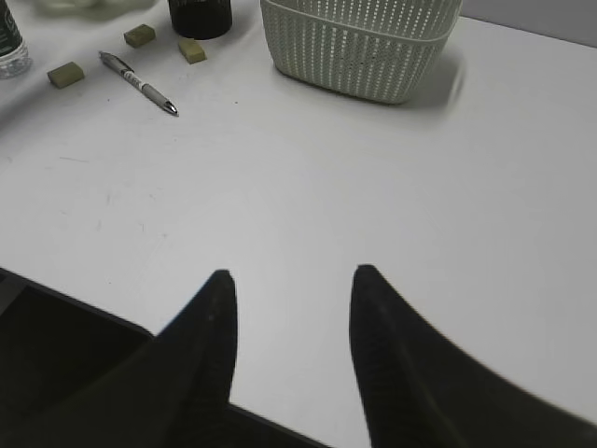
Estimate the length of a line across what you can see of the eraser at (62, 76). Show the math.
Real size ≈ 3.6 cm
Opposite edges: (51, 82), (81, 67)
Size in the image = √((81 − 51)² + (82 − 67)²) = 34 px
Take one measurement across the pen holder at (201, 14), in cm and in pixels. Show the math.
Real size ≈ 7.6 cm
Opposite edges: (171, 20), (231, 20)
Size in the image = 231 − 171 = 60 px
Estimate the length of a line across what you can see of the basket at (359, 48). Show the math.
Real size ≈ 18.6 cm
Opposite edges: (270, 52), (440, 52)
Size in the image = 440 − 270 = 170 px
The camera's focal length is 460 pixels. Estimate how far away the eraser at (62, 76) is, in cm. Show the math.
Distance from the camera = focal length × real size ÷ size in the image = 460 × 3.6 ÷ 34 = 48.7 cm
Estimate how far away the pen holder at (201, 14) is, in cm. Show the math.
Distance from the camera = focal length × real size ÷ size in the image = 460 × 7.6 ÷ 60 = 58.3 cm
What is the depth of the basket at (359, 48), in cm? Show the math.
Distance from the camera = focal length × real size ÷ size in the image = 460 × 18.6 ÷ 170 = 50.3 cm
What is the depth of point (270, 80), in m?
0.537
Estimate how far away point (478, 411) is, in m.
0.062
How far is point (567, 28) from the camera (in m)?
0.599
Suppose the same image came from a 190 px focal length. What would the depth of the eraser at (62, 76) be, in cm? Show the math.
Distance from the camera = focal length × real size ÷ size in the image = 190 × 3.6 ÷ 34 = 20.1 cm
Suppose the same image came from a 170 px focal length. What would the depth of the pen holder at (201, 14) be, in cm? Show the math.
Distance from the camera = focal length × real size ÷ size in the image = 170 × 7.6 ÷ 60 = 21.5 cm
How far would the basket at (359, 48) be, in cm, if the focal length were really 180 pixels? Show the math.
Distance from the camera = focal length × real size ÷ size in the image = 180 × 18.6 ÷ 170 = 19.7 cm
